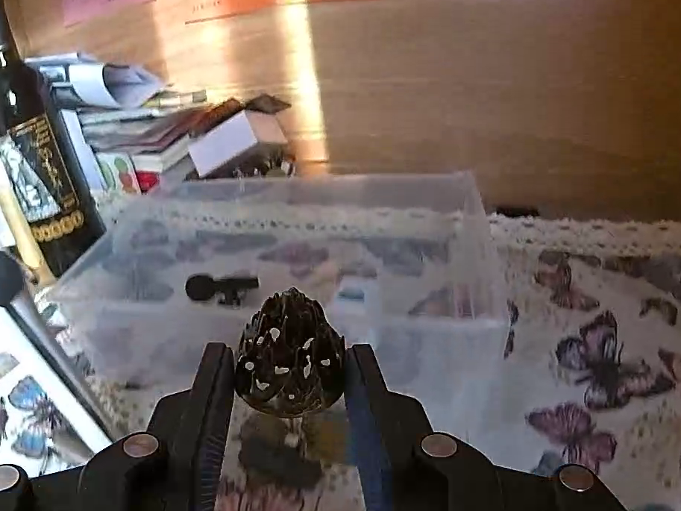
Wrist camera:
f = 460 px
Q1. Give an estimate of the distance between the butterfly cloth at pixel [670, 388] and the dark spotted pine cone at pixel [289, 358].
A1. 9.6 in.

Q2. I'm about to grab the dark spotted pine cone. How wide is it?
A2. 1.1 in.

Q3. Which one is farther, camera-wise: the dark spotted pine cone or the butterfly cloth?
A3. The butterfly cloth.

